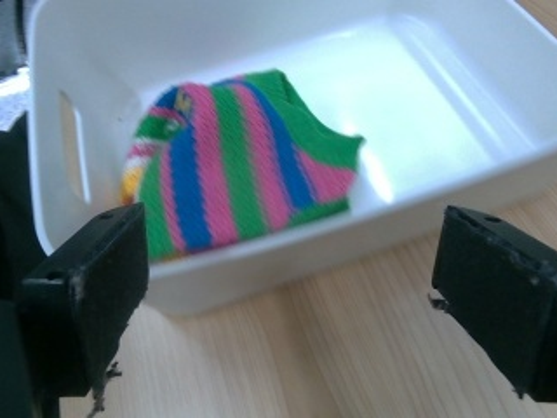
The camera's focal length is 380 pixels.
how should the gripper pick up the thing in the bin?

pinch a fold of the soft fabric and lift it straight up, clear of the bin's sides.

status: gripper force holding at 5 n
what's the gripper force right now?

the gripper force is holding at 5 n.

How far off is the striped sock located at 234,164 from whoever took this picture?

8.2 in

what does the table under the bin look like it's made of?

light wood or wood laminate

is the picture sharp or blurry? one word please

blurry

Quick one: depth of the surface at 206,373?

7.8 in

